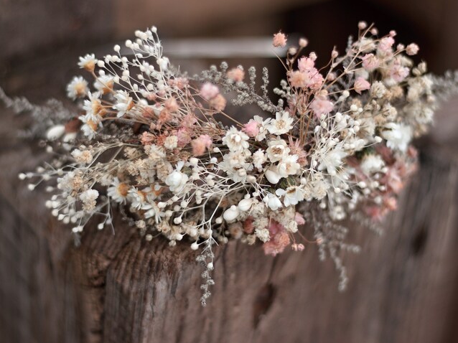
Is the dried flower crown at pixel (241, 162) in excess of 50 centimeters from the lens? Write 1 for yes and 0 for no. 0
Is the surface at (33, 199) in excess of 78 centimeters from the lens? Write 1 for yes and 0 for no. 0
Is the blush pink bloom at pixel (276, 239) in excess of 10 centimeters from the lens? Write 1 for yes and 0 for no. 1
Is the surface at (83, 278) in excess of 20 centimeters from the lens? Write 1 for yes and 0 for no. 1
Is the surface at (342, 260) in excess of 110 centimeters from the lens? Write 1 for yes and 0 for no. 0
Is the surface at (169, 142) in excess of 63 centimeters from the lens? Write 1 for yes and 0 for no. 0
